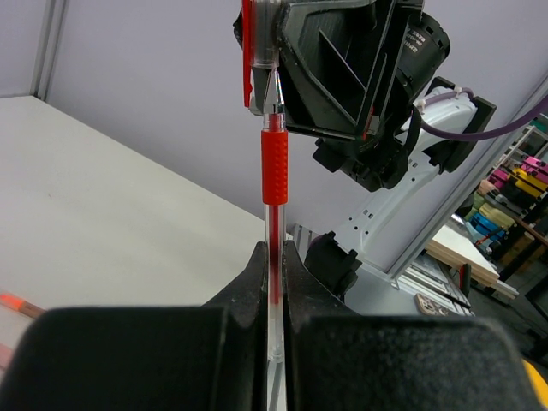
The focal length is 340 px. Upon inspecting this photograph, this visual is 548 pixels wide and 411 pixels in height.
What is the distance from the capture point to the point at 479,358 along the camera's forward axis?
1.25 inches

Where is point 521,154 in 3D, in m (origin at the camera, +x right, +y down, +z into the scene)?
(3.094, -0.673, 4.244)

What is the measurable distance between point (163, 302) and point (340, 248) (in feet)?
0.911

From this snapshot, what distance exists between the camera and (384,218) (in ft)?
1.717

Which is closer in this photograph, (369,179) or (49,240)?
(369,179)

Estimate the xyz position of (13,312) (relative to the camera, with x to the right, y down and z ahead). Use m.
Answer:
(-0.290, 0.116, 0.363)

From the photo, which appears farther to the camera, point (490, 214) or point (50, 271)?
point (490, 214)

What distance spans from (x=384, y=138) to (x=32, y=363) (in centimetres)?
31.0

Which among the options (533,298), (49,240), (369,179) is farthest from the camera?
(533,298)

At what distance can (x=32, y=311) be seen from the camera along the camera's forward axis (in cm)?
36.9

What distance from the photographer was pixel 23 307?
368 millimetres

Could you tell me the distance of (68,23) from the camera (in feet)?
2.517

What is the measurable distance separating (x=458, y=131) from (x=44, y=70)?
912 mm

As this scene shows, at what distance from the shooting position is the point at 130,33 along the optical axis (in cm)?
76.0

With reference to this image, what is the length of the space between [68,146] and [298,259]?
725 mm

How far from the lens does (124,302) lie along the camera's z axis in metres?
0.443

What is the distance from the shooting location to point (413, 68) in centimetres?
25.9

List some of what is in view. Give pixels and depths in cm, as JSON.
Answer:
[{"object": "pen cap", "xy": [259, 38], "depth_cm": 11.3}, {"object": "red pen", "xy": [274, 171], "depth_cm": 12.4}]
